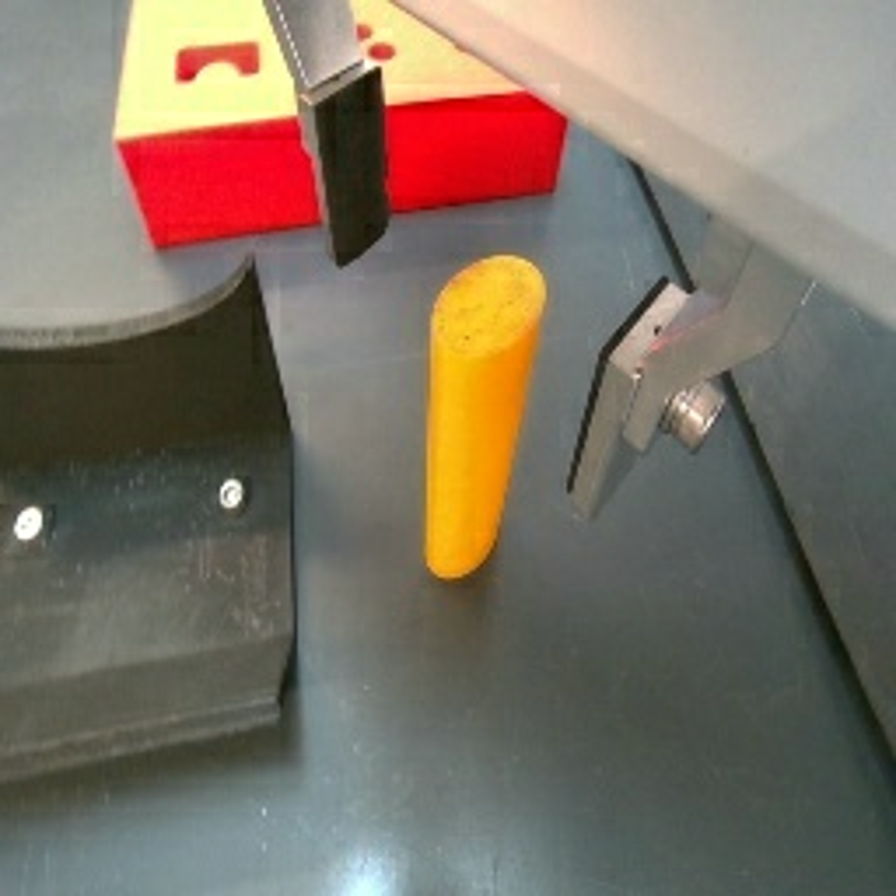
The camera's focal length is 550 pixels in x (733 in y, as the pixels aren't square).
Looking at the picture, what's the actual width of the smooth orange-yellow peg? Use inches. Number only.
1.1
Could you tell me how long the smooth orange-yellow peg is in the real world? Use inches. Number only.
3.9
